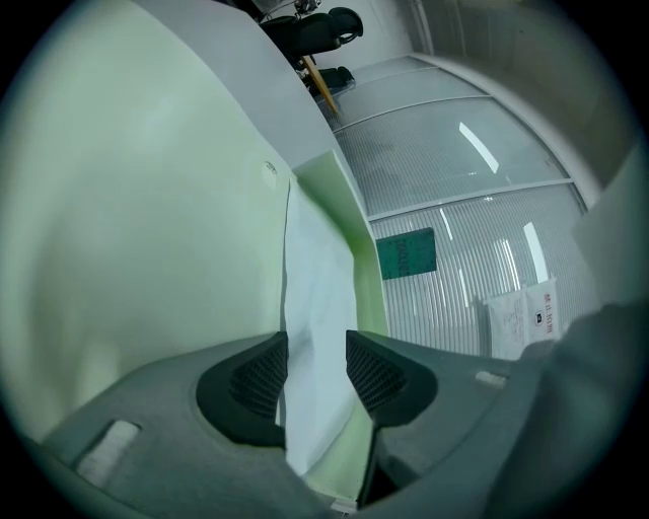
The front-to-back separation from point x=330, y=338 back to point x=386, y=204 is 70.1 cm.
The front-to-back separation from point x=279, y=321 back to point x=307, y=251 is 4.4 cm.
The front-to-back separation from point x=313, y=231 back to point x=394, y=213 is 61.8 cm.
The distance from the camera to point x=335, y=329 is 16.2 cm.
